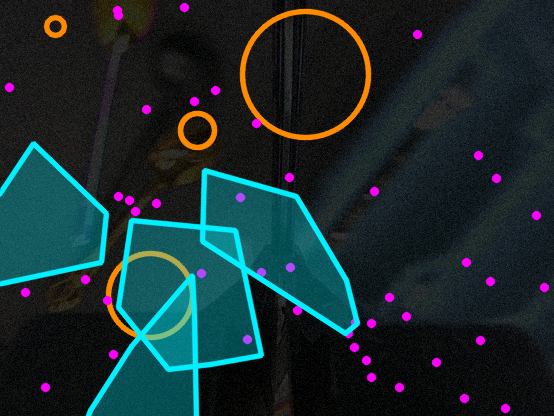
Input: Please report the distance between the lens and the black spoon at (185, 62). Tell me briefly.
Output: Depth: 24.5 centimetres.
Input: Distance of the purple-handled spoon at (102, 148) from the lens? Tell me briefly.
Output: Approximately 27.2 centimetres.
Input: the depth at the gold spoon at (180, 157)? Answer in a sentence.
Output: The camera is 27.2 centimetres from the gold spoon at (180, 157).
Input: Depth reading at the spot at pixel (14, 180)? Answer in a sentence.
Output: The camera is 26.4 centimetres from the spot at pixel (14, 180).
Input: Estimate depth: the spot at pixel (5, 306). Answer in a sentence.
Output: The depth is 29.0 centimetres.
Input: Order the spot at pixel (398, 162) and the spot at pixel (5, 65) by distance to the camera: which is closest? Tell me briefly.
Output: Should be the spot at pixel (5, 65).
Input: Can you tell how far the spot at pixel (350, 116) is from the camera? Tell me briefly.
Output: 31.2 centimetres, roughly.
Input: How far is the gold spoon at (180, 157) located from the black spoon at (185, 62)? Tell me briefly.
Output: Straight line: 6.9 centimetres.
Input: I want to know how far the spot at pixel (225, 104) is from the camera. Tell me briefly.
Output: 28.4 centimetres or so.
